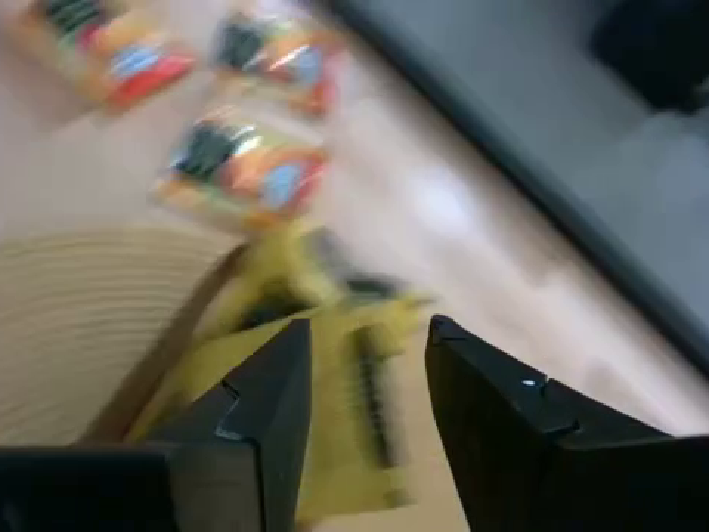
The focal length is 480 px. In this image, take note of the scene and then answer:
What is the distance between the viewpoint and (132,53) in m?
0.261

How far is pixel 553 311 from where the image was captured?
319mm

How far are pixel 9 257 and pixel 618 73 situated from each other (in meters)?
2.650

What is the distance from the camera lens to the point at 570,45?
2209 mm

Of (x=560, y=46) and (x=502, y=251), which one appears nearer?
(x=502, y=251)

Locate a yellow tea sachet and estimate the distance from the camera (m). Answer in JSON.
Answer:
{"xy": [338, 396], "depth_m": 0.164}

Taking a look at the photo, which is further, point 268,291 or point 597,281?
point 597,281

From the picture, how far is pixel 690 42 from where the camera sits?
81.67 inches

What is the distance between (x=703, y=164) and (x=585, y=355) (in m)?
2.443

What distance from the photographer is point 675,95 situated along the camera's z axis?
2225 mm

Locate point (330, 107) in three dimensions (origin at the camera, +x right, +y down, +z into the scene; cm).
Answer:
(-1.6, -10.2, 30.8)

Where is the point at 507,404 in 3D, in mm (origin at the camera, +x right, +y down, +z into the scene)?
(21, 19, 69)

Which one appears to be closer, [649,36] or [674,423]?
[674,423]

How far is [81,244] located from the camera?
0.216 m

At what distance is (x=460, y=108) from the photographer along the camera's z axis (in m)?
0.336

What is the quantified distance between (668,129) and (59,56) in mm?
2598

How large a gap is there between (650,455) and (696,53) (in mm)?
2662

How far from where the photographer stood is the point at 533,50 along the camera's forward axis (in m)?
2.060
